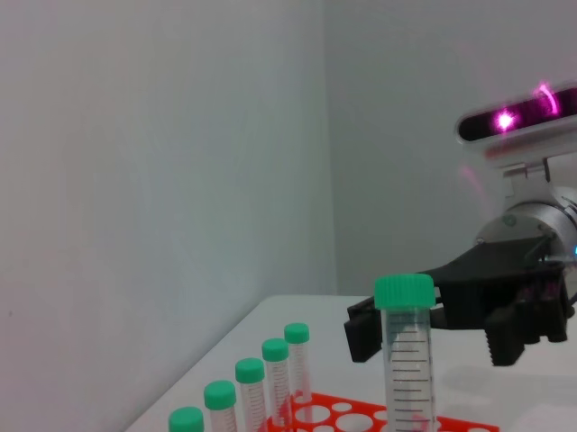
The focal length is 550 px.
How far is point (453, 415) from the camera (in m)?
0.471
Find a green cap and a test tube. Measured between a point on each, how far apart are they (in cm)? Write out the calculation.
Green cap: at (219, 393), depth ≈ 34.2 cm
Test tube: at (249, 371), depth ≈ 36.9 cm
Offset in the image plane ≈ 1.8 cm
Depth offset = 36.9 − 34.2 = 2.7 cm
Total distance = √(offset in the image plane² + depth offset²) = √(1.8² + 2.7²) = 3.2 cm
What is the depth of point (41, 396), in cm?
43.4
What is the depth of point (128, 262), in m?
0.533
